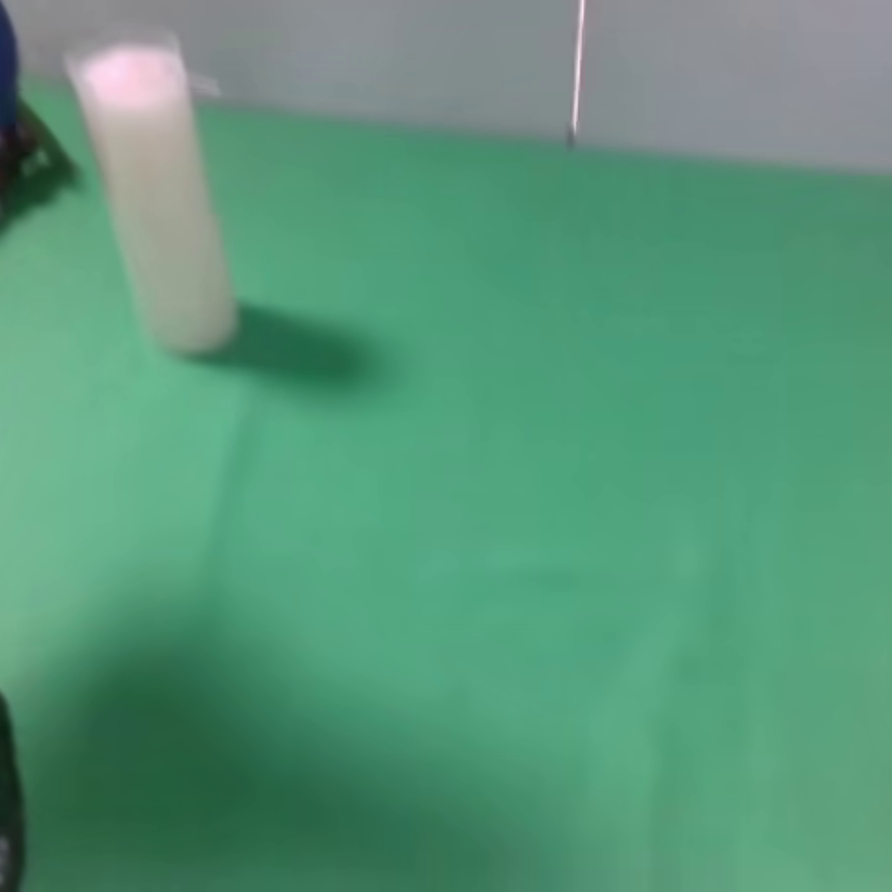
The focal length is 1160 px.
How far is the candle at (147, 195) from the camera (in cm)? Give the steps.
Actual span ≈ 5.0 cm
Edges: (108, 207), (208, 179)
Apparent span = √((208 − 108)² + (207 − 179)²) = 104 px
Distance from the camera = focal length × actual span / apparent span = 1160 × 5.0 / 104 = 55.8 cm
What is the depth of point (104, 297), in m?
0.650
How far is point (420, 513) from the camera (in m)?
0.527
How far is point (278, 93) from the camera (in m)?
0.771
